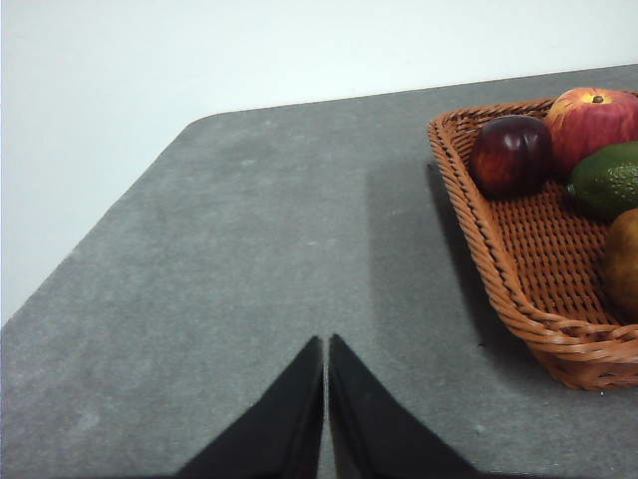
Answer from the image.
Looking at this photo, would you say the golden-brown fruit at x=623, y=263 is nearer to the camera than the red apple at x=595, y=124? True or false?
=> true
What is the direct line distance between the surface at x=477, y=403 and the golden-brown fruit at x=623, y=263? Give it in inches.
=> The distance is about 4.1 inches.
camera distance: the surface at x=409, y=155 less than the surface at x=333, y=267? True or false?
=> false
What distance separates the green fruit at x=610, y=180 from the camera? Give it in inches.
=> 12.0 inches from the camera.
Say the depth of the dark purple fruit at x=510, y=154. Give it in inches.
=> About 13.4 inches.
